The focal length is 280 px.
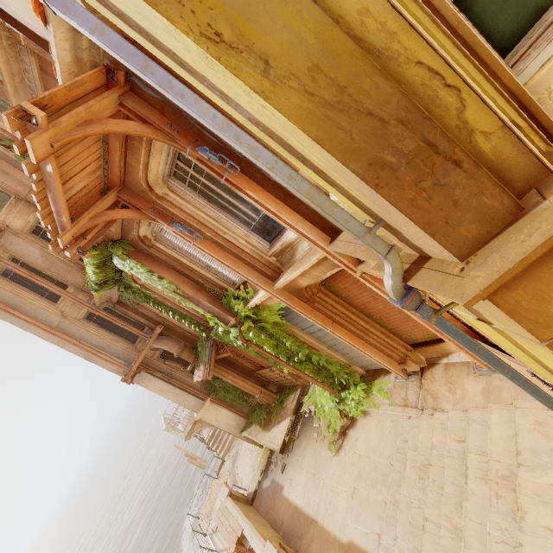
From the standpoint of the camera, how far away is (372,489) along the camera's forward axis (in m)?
6.83

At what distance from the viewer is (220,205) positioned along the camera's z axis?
19.5 ft

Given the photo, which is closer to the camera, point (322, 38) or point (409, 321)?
point (322, 38)

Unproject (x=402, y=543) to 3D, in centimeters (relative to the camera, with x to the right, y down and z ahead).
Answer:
(242, 515, 533)

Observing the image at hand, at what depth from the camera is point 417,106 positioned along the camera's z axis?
1.63 meters

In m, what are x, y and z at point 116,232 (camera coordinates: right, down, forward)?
(-4.17, -1.16, 7.19)

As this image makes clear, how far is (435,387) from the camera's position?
6.84 meters

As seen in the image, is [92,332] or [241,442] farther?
[241,442]

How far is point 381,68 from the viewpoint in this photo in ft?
5.26

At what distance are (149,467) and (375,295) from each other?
87.1m

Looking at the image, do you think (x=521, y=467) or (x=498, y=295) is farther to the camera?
(x=521, y=467)

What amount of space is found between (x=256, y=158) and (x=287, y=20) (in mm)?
830

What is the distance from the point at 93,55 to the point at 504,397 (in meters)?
8.92

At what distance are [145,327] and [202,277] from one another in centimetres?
757

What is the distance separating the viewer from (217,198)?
5801mm

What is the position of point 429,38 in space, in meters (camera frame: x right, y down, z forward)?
(0.86, -1.34, 1.55)

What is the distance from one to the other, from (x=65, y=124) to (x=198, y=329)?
27.0ft

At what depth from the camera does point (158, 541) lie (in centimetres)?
3969

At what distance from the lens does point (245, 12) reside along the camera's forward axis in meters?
1.48

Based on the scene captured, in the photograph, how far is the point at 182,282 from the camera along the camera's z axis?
802 centimetres

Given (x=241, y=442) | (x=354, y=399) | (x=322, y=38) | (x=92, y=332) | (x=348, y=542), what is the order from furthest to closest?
(x=241, y=442) → (x=92, y=332) → (x=354, y=399) → (x=348, y=542) → (x=322, y=38)

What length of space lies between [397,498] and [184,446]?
6019cm

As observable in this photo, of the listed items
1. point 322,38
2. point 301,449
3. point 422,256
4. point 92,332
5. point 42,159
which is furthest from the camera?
point 92,332
